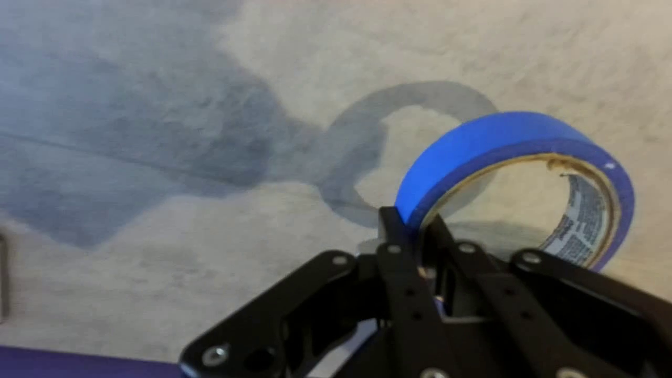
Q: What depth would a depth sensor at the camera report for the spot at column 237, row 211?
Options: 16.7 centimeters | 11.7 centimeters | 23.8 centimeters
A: 23.8 centimeters
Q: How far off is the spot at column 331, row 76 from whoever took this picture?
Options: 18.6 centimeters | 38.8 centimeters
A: 18.6 centimeters
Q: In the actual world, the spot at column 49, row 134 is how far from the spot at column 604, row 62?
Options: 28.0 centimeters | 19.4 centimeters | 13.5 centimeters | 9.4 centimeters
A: 28.0 centimeters
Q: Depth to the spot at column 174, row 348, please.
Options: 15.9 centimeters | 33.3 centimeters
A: 33.3 centimeters
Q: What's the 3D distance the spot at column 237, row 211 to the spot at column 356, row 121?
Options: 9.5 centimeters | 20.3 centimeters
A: 9.5 centimeters
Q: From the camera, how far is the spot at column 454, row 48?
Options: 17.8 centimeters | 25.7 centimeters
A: 17.8 centimeters
